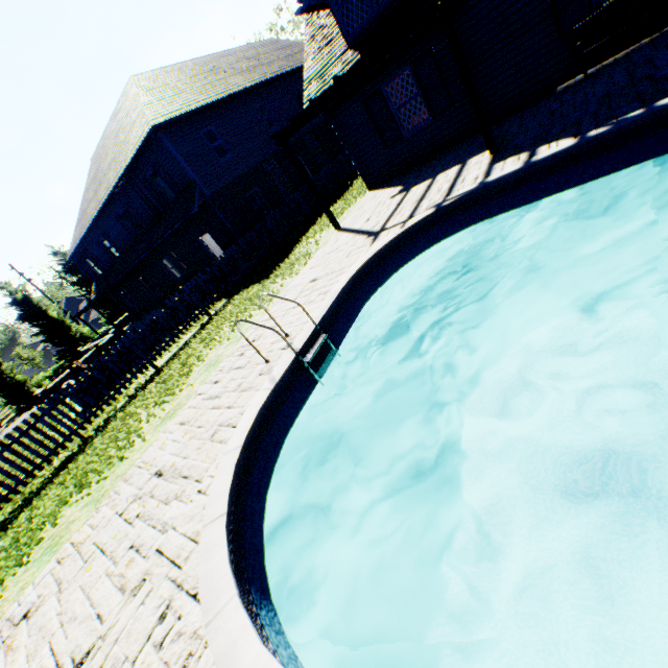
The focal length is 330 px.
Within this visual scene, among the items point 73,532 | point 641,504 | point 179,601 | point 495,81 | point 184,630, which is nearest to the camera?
point 184,630

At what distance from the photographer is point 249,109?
19.4m

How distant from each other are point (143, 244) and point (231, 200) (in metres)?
7.25

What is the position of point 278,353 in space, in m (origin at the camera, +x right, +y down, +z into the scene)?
(-0.99, 0.34, 5.94)

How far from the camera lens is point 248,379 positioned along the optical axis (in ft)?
19.0

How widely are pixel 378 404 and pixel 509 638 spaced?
3918mm

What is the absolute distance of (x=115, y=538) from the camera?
438 centimetres

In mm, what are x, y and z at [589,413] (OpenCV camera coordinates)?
(3576, 1119, 4680)

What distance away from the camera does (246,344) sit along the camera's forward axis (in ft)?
23.9

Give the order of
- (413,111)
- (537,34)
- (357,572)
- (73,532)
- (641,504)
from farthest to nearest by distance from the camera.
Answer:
(413,111), (537,34), (73,532), (357,572), (641,504)

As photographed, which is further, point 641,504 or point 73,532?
point 73,532

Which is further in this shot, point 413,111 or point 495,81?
point 413,111

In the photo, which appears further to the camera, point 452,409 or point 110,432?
point 110,432

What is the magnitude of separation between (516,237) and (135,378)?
35.9ft

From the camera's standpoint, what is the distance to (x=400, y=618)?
4133 millimetres

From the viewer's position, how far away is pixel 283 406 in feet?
16.8

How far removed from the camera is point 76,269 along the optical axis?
3372 centimetres

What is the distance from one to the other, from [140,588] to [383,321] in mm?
5755

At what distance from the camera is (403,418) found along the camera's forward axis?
6586 mm

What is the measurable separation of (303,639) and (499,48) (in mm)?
12435

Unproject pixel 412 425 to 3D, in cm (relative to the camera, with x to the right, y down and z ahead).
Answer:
(149, 173, 631)

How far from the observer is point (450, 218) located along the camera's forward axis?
693cm

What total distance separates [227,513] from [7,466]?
1439 cm
